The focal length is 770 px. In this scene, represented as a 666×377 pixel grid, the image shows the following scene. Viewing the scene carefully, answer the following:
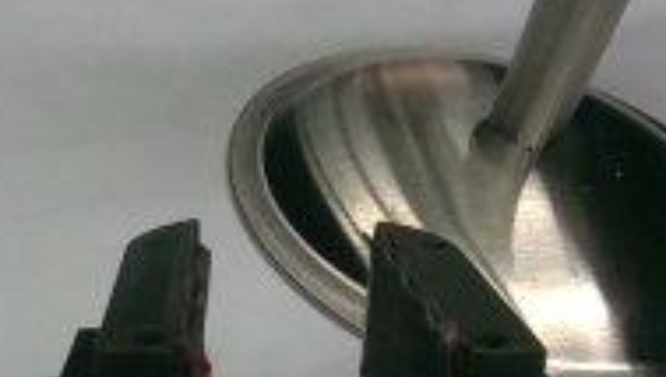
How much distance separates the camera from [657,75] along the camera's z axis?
0.29m

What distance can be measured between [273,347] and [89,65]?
12.1cm

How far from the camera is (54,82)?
0.22 metres

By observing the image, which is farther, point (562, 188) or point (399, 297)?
point (562, 188)

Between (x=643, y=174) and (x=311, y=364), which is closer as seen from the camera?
(x=311, y=364)

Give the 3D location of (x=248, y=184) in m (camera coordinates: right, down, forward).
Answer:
(-0.022, -0.001, 0.196)

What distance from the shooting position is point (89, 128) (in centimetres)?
20.8

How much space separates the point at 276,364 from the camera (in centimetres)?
15.5

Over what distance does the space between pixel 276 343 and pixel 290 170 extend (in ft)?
0.19

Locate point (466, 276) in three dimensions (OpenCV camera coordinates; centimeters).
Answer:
(1.5, 1.0, 9.2)

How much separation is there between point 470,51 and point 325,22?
0.170 ft

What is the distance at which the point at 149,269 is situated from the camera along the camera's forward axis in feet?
0.28

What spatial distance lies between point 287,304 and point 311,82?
0.296ft

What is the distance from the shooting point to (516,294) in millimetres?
182

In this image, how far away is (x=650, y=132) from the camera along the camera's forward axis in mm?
247

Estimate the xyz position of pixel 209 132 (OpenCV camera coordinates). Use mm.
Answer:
(-35, -16, 217)

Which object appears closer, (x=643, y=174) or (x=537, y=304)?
(x=537, y=304)

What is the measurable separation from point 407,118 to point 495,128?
0.103ft

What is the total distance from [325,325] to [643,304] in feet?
0.25

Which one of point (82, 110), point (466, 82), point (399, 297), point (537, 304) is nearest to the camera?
point (399, 297)

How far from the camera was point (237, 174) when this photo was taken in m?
0.20

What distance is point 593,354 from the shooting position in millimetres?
172

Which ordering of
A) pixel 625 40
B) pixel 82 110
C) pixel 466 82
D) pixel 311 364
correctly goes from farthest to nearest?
pixel 625 40
pixel 466 82
pixel 82 110
pixel 311 364
